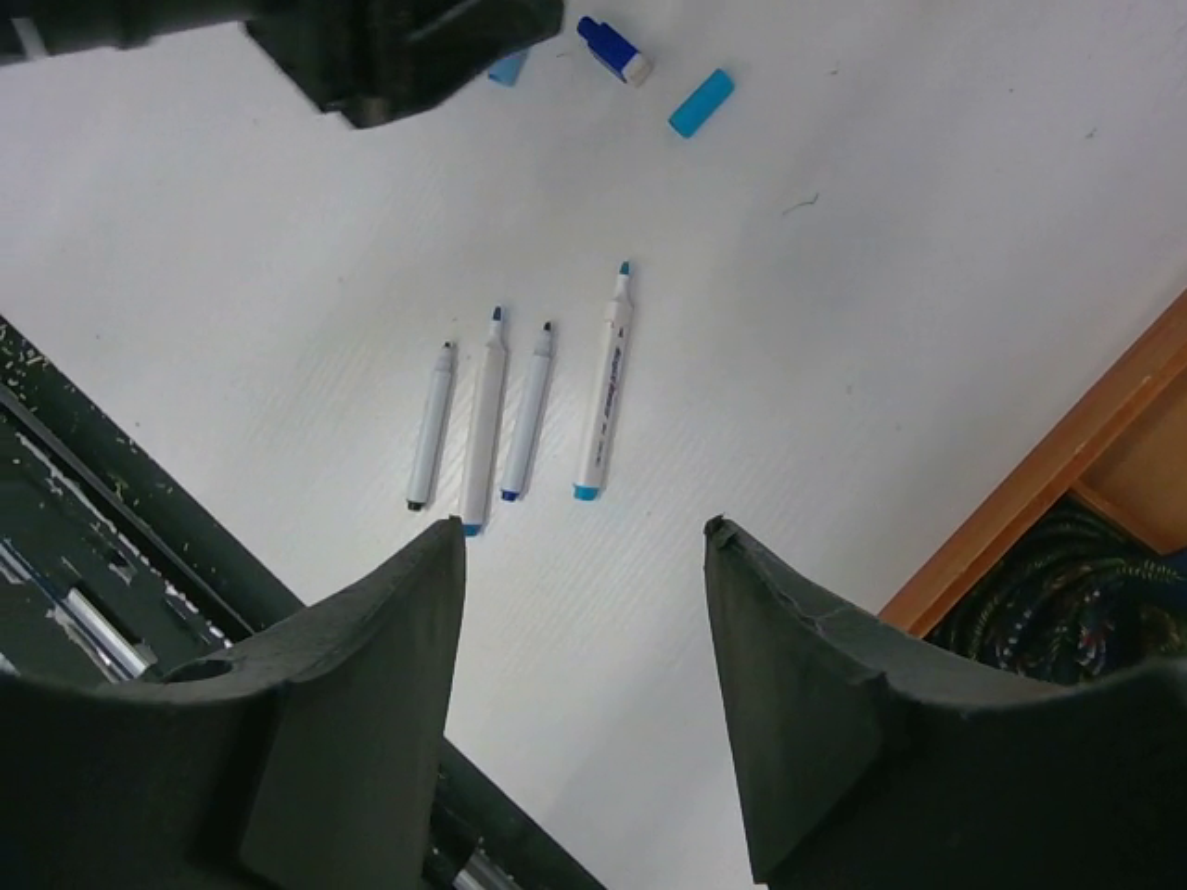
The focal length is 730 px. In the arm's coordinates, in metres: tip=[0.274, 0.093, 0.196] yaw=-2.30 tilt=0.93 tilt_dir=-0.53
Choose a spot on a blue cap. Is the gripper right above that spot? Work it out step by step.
Blue cap: pixel (714, 91)
Spot straight below the gripper: (695, 489)
Gap right in the picture ≈ 0.011 m
Gap up in the picture ≈ 0.176 m
Picture right, in the arm's axes = (cos(yaw), sin(yaw)) = (cos(-2.30), sin(-2.30)) = (-0.666, -0.746)
Picture up, in the arm's axes = (-sin(yaw), cos(yaw)) = (0.746, -0.666)
Move = gap right · picture right + gap up · picture up = 0.011 · (-0.666, -0.746) + 0.176 · (0.746, -0.666) = (0.124, -0.125) m
Goal = tip + move = (0.274, 0.093) + (0.124, -0.125) = (0.398, -0.032) m
Distance to move = √(0.124² + (-0.125)²) = 0.176 m
Lined up (within 0.02 m)? 0.176 ≥ 0.02, so no
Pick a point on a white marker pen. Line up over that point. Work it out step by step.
White marker pen: pixel (616, 329)
Spot straight below the gripper: (695, 489)
Gap right in the picture ≈ -0.034 m
Gap up in the picture ≈ 0.073 m
Picture right, in the arm's axes = (cos(yaw), sin(yaw)) = (cos(-2.30), sin(-2.30)) = (-0.666, -0.746)
Picture up, in the arm's axes = (-sin(yaw), cos(yaw)) = (0.746, -0.666)
Move = gap right · picture right + gap up · picture up = -0.034 · (-0.666, -0.746) + 0.073 · (0.746, -0.666) = (0.077, -0.023) m
Goal = tip + move = (0.274, 0.093) + (0.077, -0.023) = (0.351, 0.070) m
Distance to move = √(0.077² + (-0.023)²) = 0.080 m
Lined up to begin with (within 0.02 m)? 0.080 ≥ 0.02, so no
